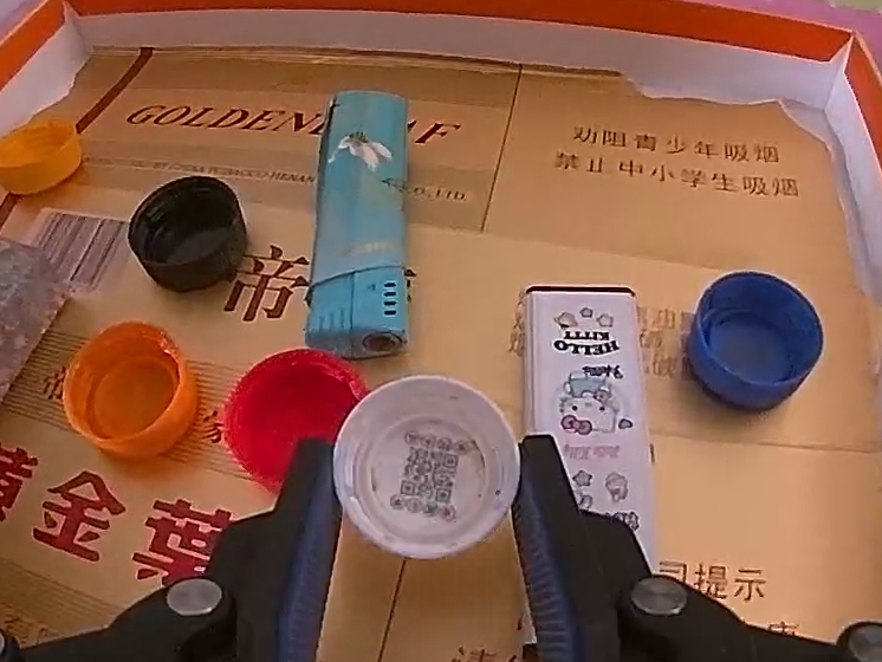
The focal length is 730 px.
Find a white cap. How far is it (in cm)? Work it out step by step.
Pixel: (427, 465)
Edge pixels: (332, 467), (518, 467)
Apparent size = 518 - 332 = 186 px
True size ≈ 3.0 cm
Distance = focal length · true size / apparent size = 730 · 3.0 / 186 = 11.8 cm
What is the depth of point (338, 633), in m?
0.126
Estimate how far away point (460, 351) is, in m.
0.164
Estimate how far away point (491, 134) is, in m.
0.219
